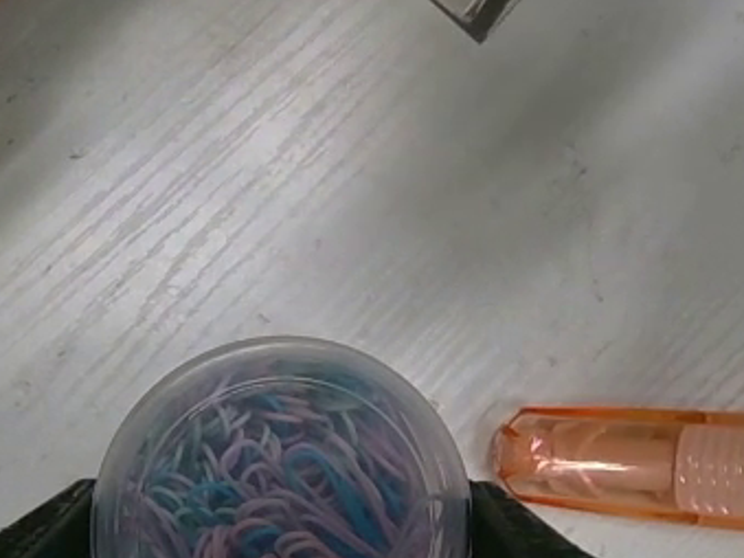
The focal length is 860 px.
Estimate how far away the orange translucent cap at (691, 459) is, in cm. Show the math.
True size: about 2.3 cm
Endpoints: (686, 521), (695, 412)
Apparent size = sqrt((695 - 686)^2 + (521 - 412)^2) = 109 px
Distance = focal length * true size / apparent size = 860 * 2.3 / 109 = 18.1 cm
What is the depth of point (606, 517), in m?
0.191
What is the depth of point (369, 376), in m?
0.142
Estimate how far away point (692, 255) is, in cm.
19.2
